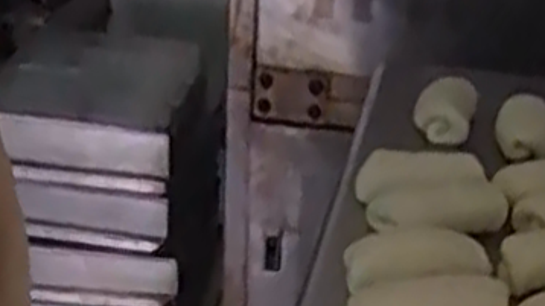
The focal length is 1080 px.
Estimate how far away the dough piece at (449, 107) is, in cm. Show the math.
Opposite edges: (446, 76), (446, 146)
Physical size ≈ 6.9 cm
Size in the image = 146 − 76 = 70 px
Depth = focal length × physical size ÷ size in the image = 1080 × 6.9 ÷ 70 = 106.5 cm
